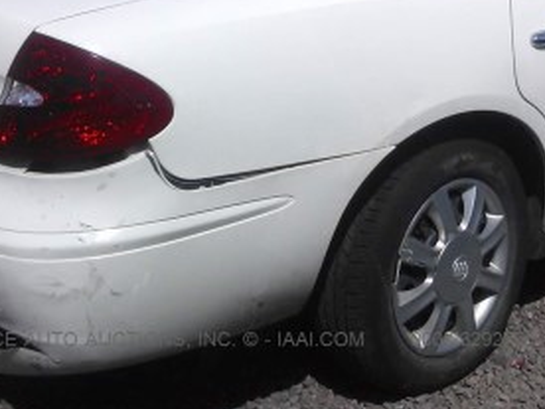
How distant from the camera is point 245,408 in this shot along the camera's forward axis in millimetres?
3084

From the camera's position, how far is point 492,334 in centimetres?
317

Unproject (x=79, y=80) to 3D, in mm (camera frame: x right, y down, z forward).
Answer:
(-411, -269, 2433)

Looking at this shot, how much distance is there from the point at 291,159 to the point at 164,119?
323 millimetres

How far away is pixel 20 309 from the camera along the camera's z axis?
251 cm

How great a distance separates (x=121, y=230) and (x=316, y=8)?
0.69m

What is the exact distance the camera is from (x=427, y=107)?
109 inches

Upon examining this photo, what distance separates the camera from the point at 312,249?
271 centimetres

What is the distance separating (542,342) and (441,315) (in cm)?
49

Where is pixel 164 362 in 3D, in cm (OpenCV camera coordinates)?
(-31, 45, 334)

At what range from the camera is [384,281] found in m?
2.83

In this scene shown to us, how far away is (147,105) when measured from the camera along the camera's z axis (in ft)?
7.94

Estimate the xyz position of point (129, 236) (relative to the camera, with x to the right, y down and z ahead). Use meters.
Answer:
(-0.30, 0.06, 2.44)

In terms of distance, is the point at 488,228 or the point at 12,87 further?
the point at 488,228

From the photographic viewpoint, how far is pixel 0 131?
2.54 m

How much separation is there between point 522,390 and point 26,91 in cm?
157

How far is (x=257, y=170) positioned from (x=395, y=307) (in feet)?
1.99

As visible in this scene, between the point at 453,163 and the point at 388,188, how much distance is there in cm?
22

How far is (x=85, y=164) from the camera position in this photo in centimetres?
247

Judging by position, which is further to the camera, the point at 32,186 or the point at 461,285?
the point at 461,285

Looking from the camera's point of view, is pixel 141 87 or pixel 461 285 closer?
pixel 141 87
